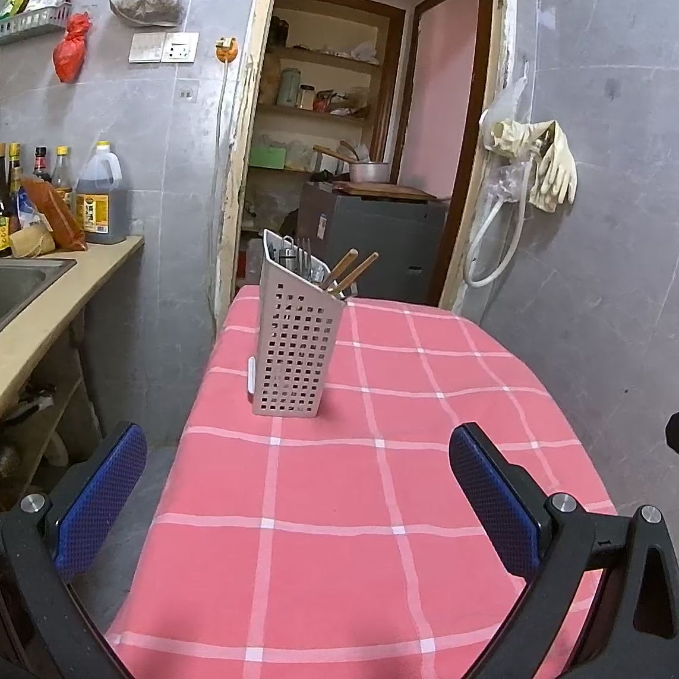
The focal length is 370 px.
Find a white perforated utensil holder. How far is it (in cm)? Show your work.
Position in the image: (299, 321)
Endpoints: (259, 322), (338, 327)
Size in the image = √((338 − 259)² + (327 − 322)²) = 79 px
Physical size ≈ 7.2 cm
Depth = focal length × physical size / size in the image = 370 × 7.2 / 79 = 33.7 cm
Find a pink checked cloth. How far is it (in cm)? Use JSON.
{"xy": [325, 546], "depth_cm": 23.2}
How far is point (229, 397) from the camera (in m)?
0.395
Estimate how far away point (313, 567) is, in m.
0.213
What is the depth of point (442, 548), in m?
0.235
